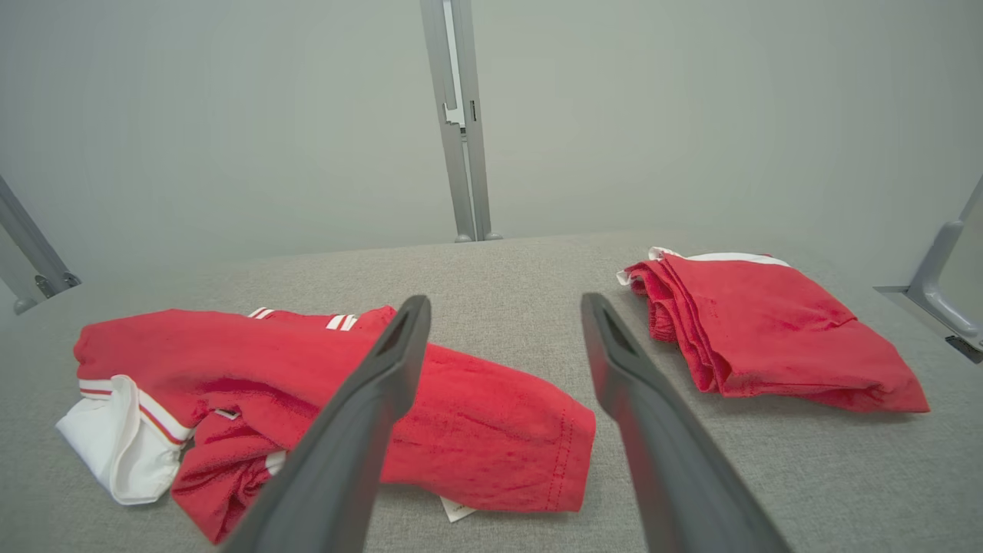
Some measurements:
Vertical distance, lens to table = 23.6 cm
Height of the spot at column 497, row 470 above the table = 3.7 cm
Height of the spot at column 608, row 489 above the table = 0.0 cm
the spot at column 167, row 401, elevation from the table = 3.1 cm
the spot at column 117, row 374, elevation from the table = 2.9 cm
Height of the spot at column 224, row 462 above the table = 3.8 cm
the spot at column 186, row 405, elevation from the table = 3.3 cm
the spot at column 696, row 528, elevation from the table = 17.3 cm
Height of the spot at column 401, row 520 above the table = 0.0 cm
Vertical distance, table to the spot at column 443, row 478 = 3.6 cm
